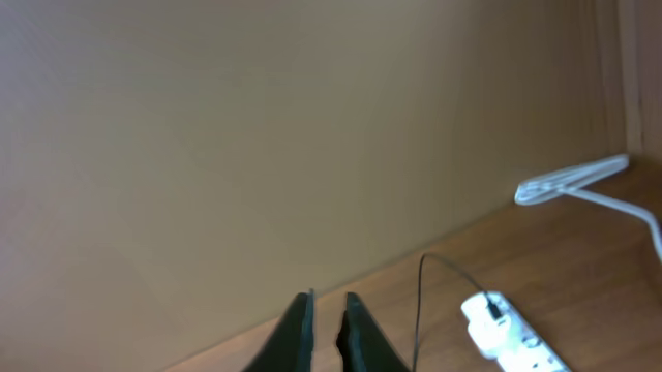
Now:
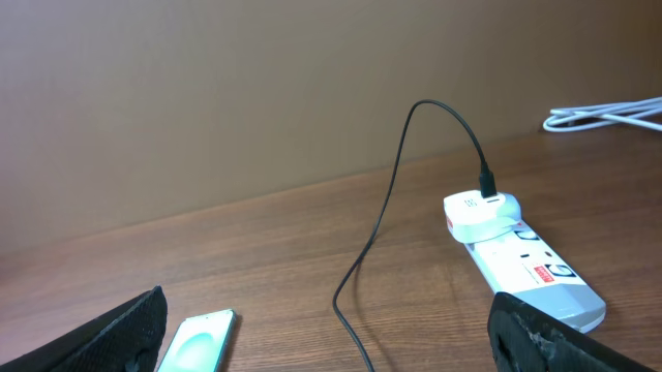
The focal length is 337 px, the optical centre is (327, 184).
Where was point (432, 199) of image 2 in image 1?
[449, 299]
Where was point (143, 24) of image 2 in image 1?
[177, 210]
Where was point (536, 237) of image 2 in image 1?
[537, 341]
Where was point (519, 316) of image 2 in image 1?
on the gripper
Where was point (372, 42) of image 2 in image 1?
[368, 177]
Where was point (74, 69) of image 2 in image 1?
[124, 255]
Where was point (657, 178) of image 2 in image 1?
[607, 257]
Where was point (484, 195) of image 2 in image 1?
[494, 318]
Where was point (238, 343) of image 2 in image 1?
out of view
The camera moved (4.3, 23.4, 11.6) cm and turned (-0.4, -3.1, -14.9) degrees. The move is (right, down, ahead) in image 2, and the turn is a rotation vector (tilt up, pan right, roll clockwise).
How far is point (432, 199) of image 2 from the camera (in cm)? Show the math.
Match in image 1: (449, 299)
Lens distortion: small
Without the rotation = (449, 299) rotated by (0.4, 3.1, 14.9) degrees = (435, 329)
Parallax in y = 329 − 199 = 130 px
Pixels from centre = 329 − 184 = 145 px
Depth = (focal length × move down − pixels from centre × move ahead) / parallax = (337 × 23.4 − 145 × 11.6) / 130 = (7885.8 − 1682) / 130 = 6203.8 / 130 = 47.7 cm
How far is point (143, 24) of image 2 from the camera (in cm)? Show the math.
Match in image 1: (177, 210)
Lens distortion: small
Without the rotation = (177, 210) rotated by (0.4, 3.1, 14.9) degrees = (197, 171)
Parallax in y = 171 − 24 = 147 px
Pixels from centre = 171 − 184 = -13 px
Depth = (focal length × move down − pixels from centre × move ahead) / parallax = (337 × 23.4 − (-13) × 11.6) / 147 = (7885.8 − (-150.8)) / 147 = 8036.6 / 147 = 54.7 cm
